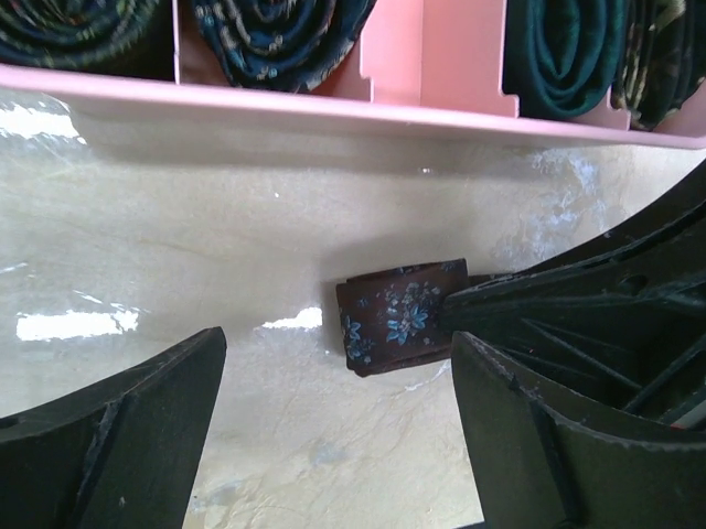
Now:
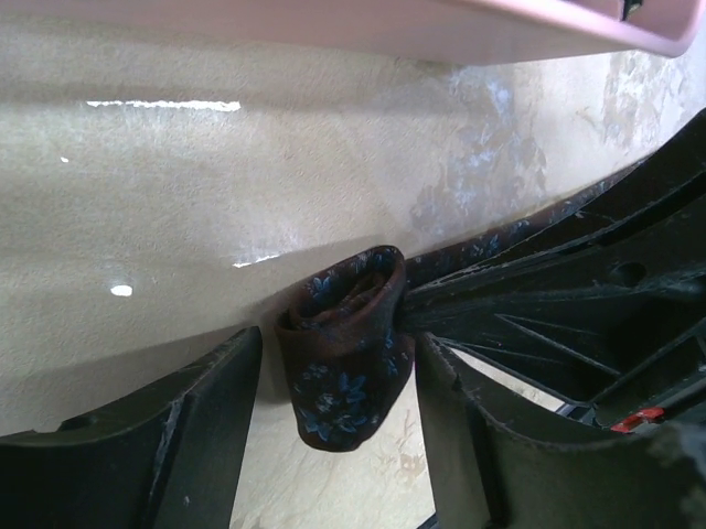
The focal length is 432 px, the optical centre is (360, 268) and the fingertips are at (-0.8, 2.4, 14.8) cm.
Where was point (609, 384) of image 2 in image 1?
[632, 397]
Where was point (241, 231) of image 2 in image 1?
[361, 245]
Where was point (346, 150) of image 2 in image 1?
[440, 203]
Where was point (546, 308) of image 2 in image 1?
[567, 315]
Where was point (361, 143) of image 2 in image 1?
[452, 199]
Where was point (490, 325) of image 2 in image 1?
[519, 330]
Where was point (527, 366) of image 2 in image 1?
[560, 375]
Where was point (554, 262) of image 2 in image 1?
[574, 274]
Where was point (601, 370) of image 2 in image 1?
[623, 383]
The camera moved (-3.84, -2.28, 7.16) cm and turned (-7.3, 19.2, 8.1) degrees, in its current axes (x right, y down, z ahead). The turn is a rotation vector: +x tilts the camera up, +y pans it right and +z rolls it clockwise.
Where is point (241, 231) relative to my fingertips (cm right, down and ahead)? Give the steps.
Match in image 1: (361, 245)
Lens distortion: small
Corrected for the turn = (361, 245) rotated by (7.3, -19.2, -8.1) degrees = (202, 197)
Shift in x = 202 - 241 = -39 px
Pixels from centre = 202 - 360 = -158 px
Depth = (focal length * move right - pixels from centre * move ahead) / shift = (432 * (-3.84) - (-158) * 7.16) / (-39) = (-1658.88 - (-1131.28)) / (-39) = -527.6 / (-39) = 13.5 cm
Right of the camera = (x - centre x) * depth / focal length = (241 - 360) * 13.5 / 432 = -3.7 cm
Down from the camera = (y - centre y) * depth / focal length = (231 - 268) * 13.5 / 432 = -1.2 cm
Offset = (right, down, depth) - fingertips = (-3.7, -1.2, 13.5) - (-0.8, 2.4, 14.8) = (-2.9, -3.6, -1.3) cm
Would the fingertips close on that exact spot? no
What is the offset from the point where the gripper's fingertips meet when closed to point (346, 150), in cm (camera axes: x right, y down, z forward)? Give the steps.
Match in image 1: (440, 203)
Lens distortion: small
Corrected for the turn = (440, 203) rotated by (7.3, -19.2, -8.1) degrees = (280, 145)
Shift in x = 280 - 346 = -66 px
Pixels from centre = 280 - 360 = -80 px
Depth = (focal length * move right - pixels from centre * move ahead) / shift = (432 * (-3.84) - (-80) * 7.16) / (-66) = (-1658.88 - (-572.8)) / (-66) = -1086.08 / (-66) = 16.5 cm
Right of the camera = (x - centre x) * depth / focal length = (346 - 360) * 16.5 / 432 = -0.5 cm
Down from the camera = (y - centre y) * depth / focal length = (150 - 268) * 16.5 / 432 = -4.5 cm
Offset = (right, down, depth) - fingertips = (-0.5, -4.5, 16.5) - (-0.8, 2.4, 14.8) = (0.3, -6.9, 1.7) cm
Would the fingertips close on that exact spot? no
